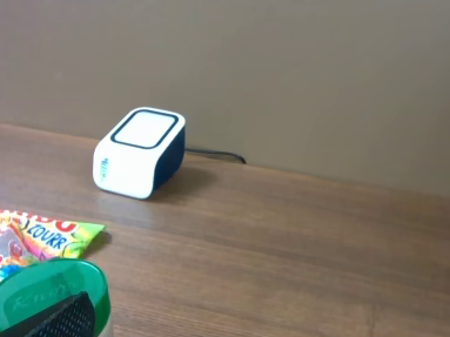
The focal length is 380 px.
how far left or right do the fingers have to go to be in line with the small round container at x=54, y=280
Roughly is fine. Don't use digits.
left by six inches

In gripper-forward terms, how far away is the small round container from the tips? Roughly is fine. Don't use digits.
five inches

